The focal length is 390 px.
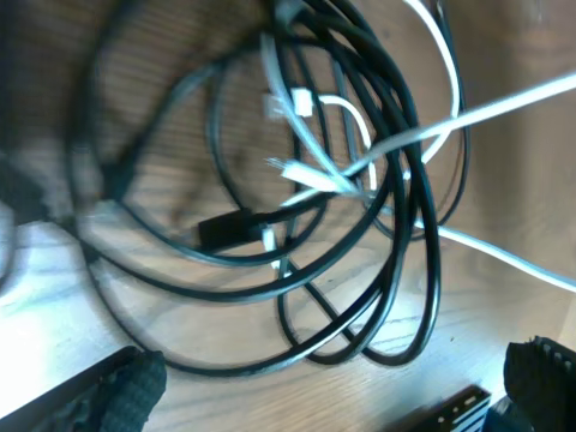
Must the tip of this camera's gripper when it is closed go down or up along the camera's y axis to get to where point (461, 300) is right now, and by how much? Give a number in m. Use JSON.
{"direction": "down", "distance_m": 0.060}

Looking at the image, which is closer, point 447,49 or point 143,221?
point 143,221

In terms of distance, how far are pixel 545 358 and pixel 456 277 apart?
1.125 ft

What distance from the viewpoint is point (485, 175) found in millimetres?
363

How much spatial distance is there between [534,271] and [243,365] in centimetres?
41.6

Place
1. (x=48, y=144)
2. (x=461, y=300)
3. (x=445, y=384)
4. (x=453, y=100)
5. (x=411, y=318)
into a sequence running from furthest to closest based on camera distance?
(x=445, y=384) > (x=461, y=300) > (x=411, y=318) > (x=453, y=100) > (x=48, y=144)

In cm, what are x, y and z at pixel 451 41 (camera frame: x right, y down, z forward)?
(12.1, -12.9, 27.6)

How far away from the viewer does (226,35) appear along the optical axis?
7.08 inches

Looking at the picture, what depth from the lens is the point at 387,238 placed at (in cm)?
29.8

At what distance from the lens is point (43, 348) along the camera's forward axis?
17.3 centimetres

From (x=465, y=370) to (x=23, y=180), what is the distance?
0.506 metres

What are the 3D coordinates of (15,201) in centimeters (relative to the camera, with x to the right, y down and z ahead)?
(-9.9, -0.5, 15.2)

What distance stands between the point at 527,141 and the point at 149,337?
40.7 centimetres

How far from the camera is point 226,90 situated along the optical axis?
188 millimetres

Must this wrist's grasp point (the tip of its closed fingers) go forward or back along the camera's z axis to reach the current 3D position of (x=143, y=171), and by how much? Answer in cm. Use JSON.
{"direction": "forward", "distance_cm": 8.1}

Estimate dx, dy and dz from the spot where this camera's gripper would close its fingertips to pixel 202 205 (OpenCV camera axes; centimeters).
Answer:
(-5.1, -3.9, 10.3)

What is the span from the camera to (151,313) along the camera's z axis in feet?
0.650

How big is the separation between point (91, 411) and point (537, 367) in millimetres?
87

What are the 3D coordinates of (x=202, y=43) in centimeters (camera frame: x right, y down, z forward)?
(-3.7, -7.5, 17.5)

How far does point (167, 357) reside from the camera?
0.690 feet

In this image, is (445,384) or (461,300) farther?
(445,384)

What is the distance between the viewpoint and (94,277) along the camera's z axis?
0.579 ft

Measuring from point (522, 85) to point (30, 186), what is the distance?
40.5 cm

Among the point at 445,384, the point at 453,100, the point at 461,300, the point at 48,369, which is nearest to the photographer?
the point at 48,369

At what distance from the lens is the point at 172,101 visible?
0.174 m

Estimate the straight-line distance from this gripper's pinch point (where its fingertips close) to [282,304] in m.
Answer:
0.154

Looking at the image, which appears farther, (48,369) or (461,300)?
(461,300)
